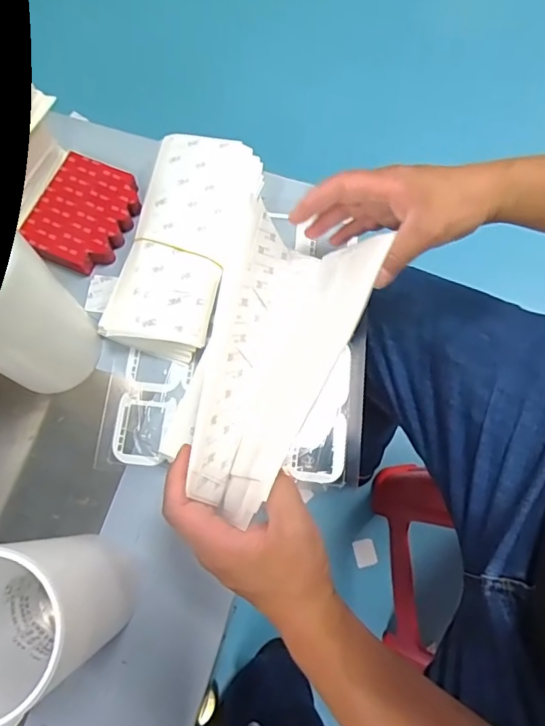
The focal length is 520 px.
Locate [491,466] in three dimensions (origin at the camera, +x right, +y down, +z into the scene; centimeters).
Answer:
(19.1, 9.1, 45.4)

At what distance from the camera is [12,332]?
1.288 feet

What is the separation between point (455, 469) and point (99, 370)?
1.131ft

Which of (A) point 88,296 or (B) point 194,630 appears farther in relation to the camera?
(A) point 88,296

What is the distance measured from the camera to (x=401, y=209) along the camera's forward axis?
403 mm

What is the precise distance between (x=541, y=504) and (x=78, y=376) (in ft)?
1.336

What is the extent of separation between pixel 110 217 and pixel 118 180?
0.042 metres

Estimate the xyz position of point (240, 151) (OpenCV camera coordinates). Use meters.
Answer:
(-0.031, -0.211, 0.518)

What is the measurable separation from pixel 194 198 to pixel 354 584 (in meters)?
0.772

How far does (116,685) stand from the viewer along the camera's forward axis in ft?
1.352

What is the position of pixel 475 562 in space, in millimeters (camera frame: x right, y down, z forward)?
(172, 169, 442)

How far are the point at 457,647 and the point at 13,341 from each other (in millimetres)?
429

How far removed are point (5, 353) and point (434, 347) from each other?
1.257 feet

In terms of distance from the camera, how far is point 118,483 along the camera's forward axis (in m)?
0.455

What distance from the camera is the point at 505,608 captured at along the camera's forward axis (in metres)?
0.390

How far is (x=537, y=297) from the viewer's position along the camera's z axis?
3.898 feet

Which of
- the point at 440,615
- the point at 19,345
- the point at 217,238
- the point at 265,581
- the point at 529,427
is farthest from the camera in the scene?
the point at 440,615

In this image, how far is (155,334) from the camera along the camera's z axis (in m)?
0.461

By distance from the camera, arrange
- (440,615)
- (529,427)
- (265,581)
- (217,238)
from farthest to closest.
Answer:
1. (440,615)
2. (217,238)
3. (529,427)
4. (265,581)

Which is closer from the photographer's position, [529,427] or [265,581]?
[265,581]

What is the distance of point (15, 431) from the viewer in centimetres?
46.9

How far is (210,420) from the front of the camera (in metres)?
0.361
